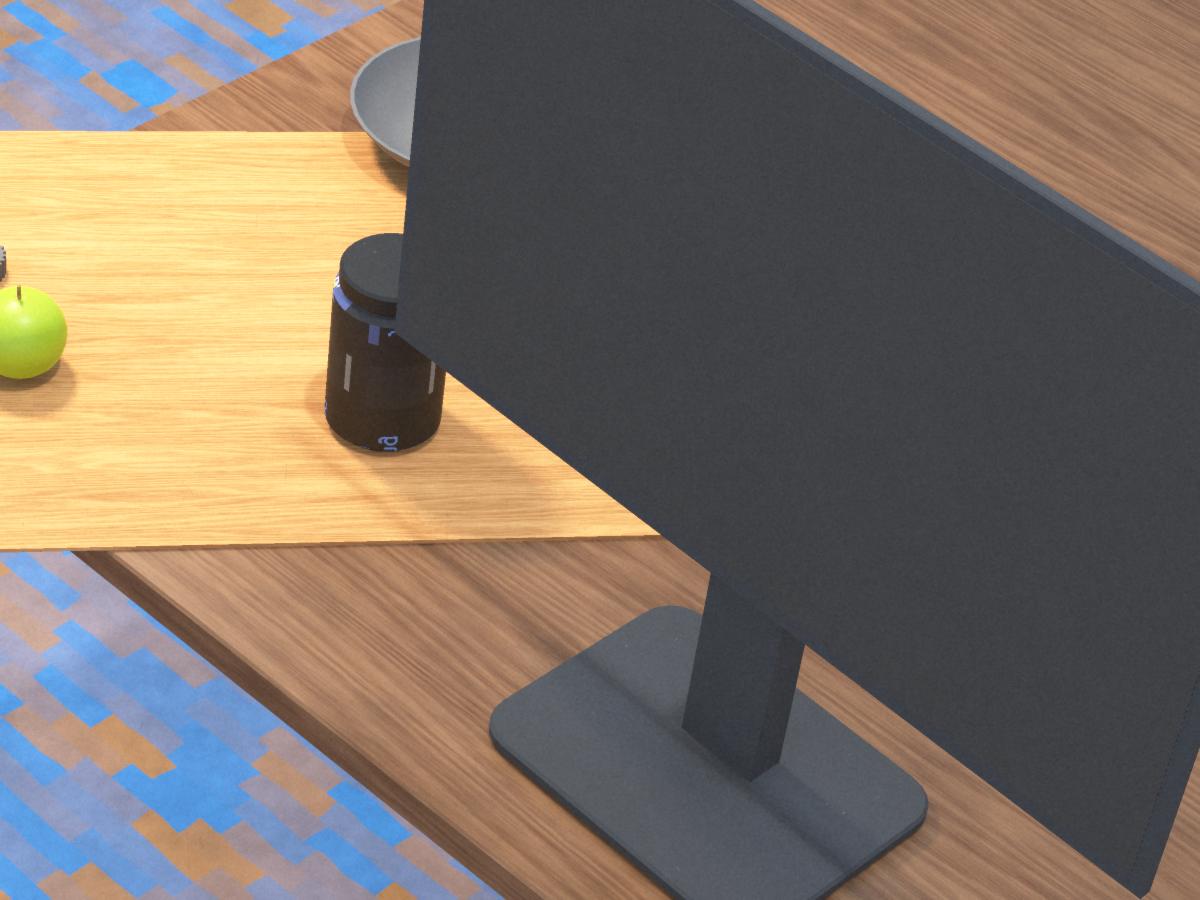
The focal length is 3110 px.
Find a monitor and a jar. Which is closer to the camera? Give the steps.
Monitor: at (815, 436), depth: about 159.9 cm
Jar: at (376, 360), depth: about 191.6 cm
Comparison: 159.9 < 191.6
Closer to the camera: monitor
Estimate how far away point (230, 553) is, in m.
1.891
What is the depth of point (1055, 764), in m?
1.570
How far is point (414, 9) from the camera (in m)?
2.360
